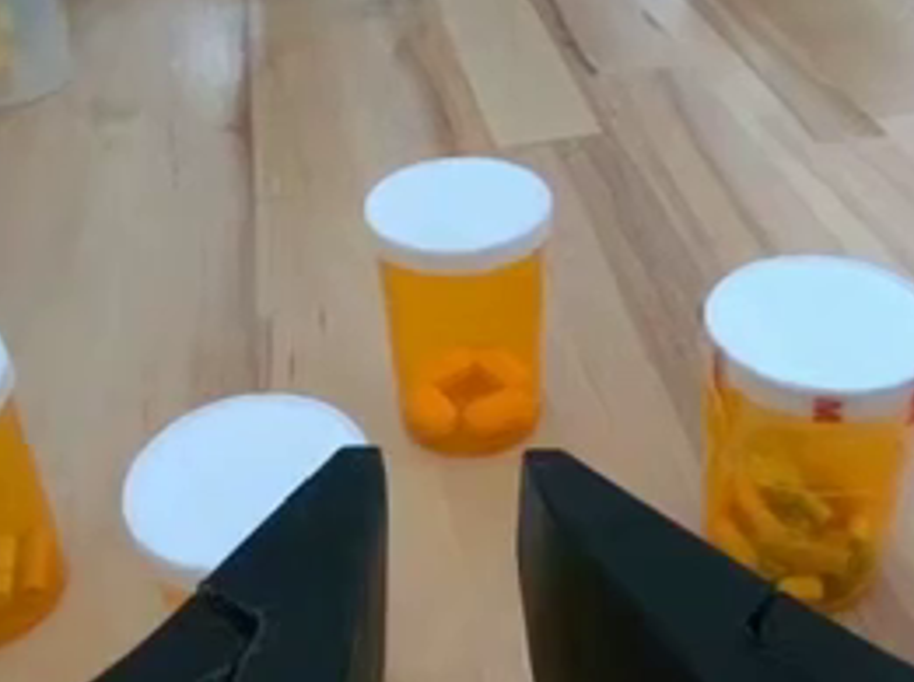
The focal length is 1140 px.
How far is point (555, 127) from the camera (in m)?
0.452
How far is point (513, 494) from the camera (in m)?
0.288
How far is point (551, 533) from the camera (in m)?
0.096
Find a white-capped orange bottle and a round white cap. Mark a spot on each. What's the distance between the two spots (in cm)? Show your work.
White-capped orange bottle: pixel (453, 208), depth ≈ 27.2 cm
Round white cap: pixel (236, 452), depth ≈ 20.5 cm
Offset in the image plane ≈ 6.7 cm
Depth offset = 27.2 - 20.5 = 6.7 cm
Straight-line distance = √(offset in the image plane² + depth offset²) = √(6.7² + 6.7²) = 9.5 cm
